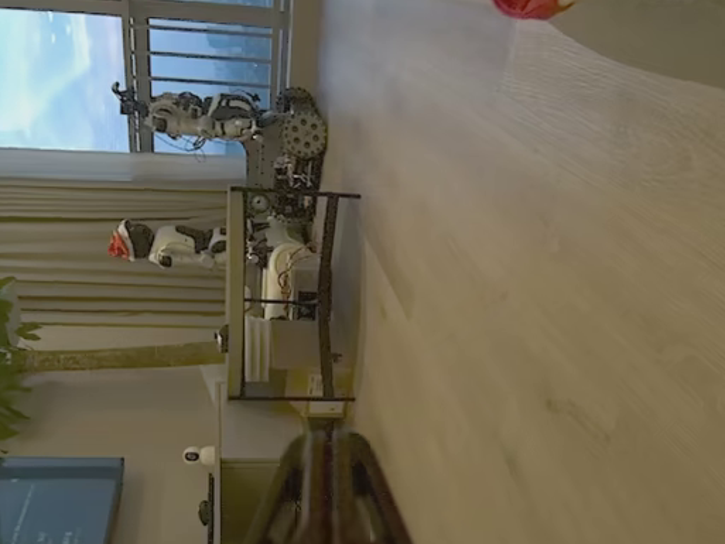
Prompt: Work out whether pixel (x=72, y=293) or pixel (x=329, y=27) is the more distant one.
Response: pixel (x=72, y=293)

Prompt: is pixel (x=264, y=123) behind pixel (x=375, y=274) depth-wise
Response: Yep

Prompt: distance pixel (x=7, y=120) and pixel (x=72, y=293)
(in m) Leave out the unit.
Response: 1.02

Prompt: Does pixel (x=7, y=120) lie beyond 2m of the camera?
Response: Yep

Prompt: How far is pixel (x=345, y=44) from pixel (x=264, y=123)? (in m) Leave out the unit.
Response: 0.68

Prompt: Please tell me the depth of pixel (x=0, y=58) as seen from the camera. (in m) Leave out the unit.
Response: 3.84

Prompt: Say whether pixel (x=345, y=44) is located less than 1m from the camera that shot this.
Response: Nope

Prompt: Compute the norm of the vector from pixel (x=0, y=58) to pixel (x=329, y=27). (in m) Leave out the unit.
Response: 1.87

